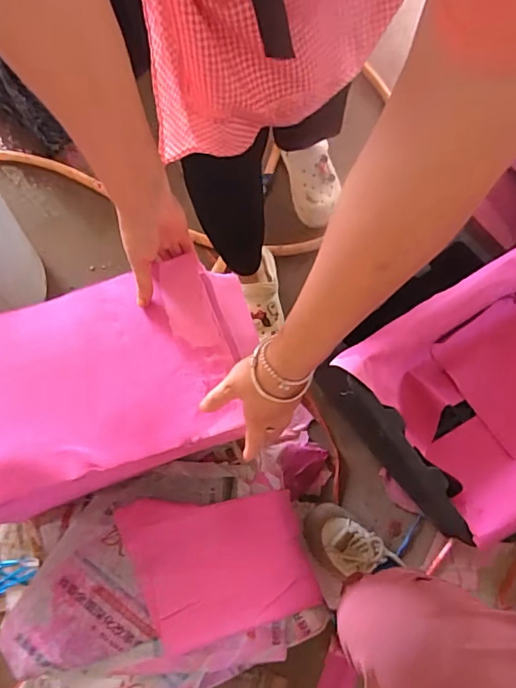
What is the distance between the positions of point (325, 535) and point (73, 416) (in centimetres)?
53.2

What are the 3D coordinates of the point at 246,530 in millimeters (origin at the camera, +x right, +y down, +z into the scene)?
(-15, 253, 627)

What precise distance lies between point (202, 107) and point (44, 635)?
0.67m

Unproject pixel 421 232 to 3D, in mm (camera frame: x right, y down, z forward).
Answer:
(98, -63, 312)

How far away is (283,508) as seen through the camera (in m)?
0.66

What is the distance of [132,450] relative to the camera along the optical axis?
1.821ft

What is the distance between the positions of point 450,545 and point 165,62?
0.89m

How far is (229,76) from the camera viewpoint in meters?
0.57

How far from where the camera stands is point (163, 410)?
0.57 m

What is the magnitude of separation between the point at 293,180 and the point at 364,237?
0.85m

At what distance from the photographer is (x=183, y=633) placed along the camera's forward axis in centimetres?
56.7

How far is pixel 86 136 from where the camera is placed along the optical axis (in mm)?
465

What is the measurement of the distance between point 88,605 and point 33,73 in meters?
0.57

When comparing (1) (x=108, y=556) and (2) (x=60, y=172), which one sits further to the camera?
(2) (x=60, y=172)

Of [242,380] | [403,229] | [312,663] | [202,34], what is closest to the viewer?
[403,229]

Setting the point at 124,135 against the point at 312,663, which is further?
the point at 312,663

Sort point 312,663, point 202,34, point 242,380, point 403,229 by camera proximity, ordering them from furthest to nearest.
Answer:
1. point 312,663
2. point 202,34
3. point 242,380
4. point 403,229

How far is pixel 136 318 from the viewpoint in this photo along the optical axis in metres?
0.61

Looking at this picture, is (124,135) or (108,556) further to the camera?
(108,556)

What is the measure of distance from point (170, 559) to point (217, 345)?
0.28 metres

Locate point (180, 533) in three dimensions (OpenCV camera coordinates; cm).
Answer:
(-10.2, 25.3, 61.5)

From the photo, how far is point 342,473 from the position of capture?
95.6cm

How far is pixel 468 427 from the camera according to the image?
68.0 cm
